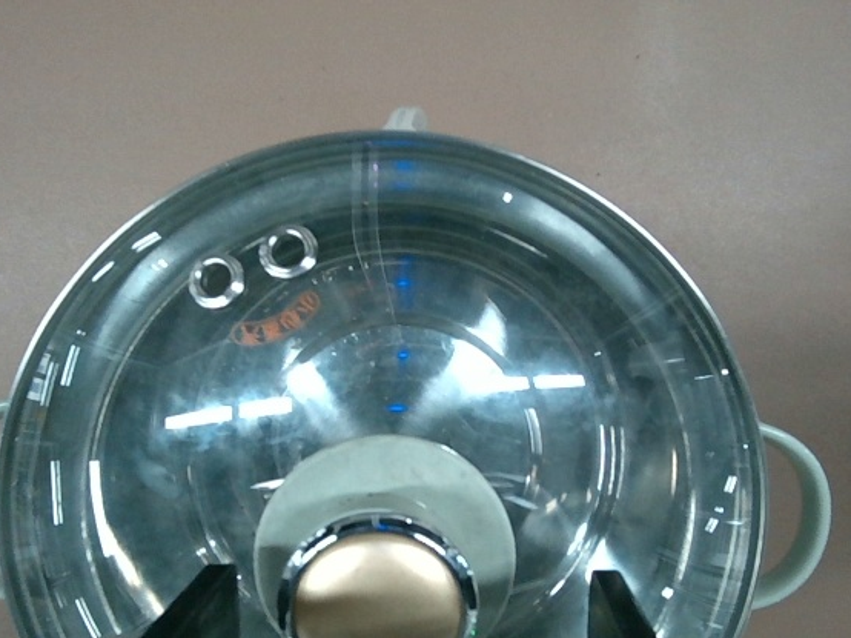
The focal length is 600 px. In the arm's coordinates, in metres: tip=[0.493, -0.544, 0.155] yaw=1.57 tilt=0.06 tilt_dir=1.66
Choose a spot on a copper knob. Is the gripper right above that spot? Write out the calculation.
Copper knob: pixel (380, 618)
Where the gripper would land: (414, 600)
Offset right in the picture ~ -0.007 m
Offset up in the picture ~ 0.012 m (measured parallel to the ground, though from here the point appears below the landing spot)
Picture right, in the arm's axes = (cos(yaw), sin(yaw)) = (cos(1.57), sin(1.57)) = (0.001, 1.000)
Picture up, in the arm's axes = (-sin(yaw), cos(yaw)) = (-1.000, 0.001)
Move = offset right * picture right + offset up * picture up = -0.007 * (0.001, 1.000) + 0.012 * (-1.000, 0.001) = (-0.012, -0.007) m
Goal = tip + move = (0.493, -0.544) + (-0.012, -0.007) = (0.481, -0.551) m
Distance to move = sqrt((-0.012)**2 + (-0.007)**2) = 0.014 m
Lined up (within 0.02 m)? 0.014 < 0.02, so yes
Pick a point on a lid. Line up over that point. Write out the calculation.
Lid: pixel (417, 354)
Where the gripper would land: (414, 600)
Offset right in the picture ~ 0.002 m
Offset up in the picture ~ 0.068 m
Picture right, in the arm's axes = (cos(yaw), sin(yaw)) = (cos(1.57), sin(1.57)) = (0.001, 1.000)
Picture up, in the arm's axes = (-sin(yaw), cos(yaw)) = (-1.000, 0.001)
Move = offset right * picture right + offset up * picture up = 0.002 * (0.001, 1.000) + 0.068 * (-1.000, 0.001) = (-0.068, 0.002) m
Goal = tip + move = (0.493, -0.544) + (-0.068, 0.002) = (0.425, -0.542) m
Distance to move = sqrt((-0.068)**2 + 0.002**2) = 0.068 m
Lined up before the move (within 0.02 m)? 0.068 >= 0.02, so no
